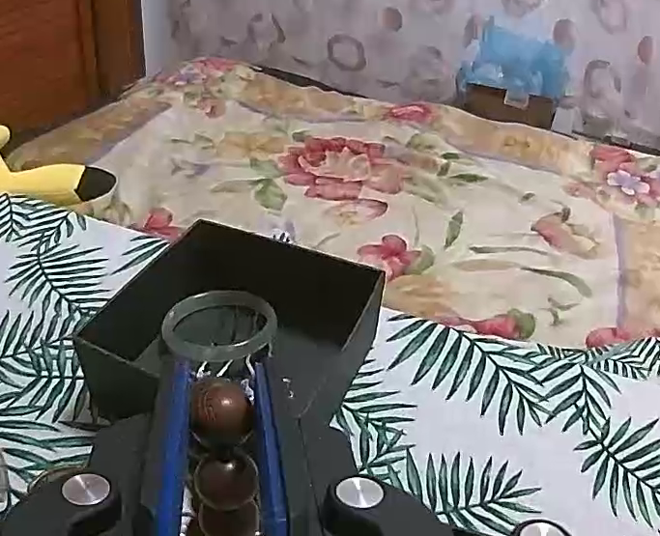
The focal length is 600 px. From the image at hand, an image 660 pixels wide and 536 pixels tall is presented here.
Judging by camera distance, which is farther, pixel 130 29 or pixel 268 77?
pixel 130 29

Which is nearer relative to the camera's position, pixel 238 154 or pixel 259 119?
pixel 238 154

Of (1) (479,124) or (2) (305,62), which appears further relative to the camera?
(2) (305,62)

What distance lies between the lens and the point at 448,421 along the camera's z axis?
0.333m

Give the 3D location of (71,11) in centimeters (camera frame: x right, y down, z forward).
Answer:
(-59.4, -61.0, 121.9)

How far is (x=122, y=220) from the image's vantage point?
37.41 inches

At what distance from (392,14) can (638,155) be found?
105.4 centimetres

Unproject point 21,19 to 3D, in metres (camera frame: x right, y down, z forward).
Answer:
(-0.651, -0.539, 1.080)

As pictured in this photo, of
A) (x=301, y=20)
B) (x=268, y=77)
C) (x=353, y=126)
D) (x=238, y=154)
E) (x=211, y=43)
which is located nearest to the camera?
(x=238, y=154)

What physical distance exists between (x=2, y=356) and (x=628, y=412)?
40.3 cm

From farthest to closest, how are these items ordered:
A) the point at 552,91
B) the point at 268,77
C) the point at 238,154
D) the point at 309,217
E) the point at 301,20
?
the point at 301,20, the point at 552,91, the point at 268,77, the point at 238,154, the point at 309,217

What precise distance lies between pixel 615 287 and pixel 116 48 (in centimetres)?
129.2

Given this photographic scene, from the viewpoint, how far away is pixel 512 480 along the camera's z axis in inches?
11.84

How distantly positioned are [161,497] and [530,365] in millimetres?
330

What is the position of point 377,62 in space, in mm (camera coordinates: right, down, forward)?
(190, -743, 2089)

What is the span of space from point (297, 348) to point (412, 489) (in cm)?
11.8

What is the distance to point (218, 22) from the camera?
219.6cm

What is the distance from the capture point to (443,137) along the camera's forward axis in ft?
4.340

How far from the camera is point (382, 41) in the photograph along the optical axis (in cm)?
203.6

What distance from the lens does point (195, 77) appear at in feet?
4.745

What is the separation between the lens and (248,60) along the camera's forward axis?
2.246 m

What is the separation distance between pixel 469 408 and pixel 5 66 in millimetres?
1177

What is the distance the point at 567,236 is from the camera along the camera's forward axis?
1.040 metres
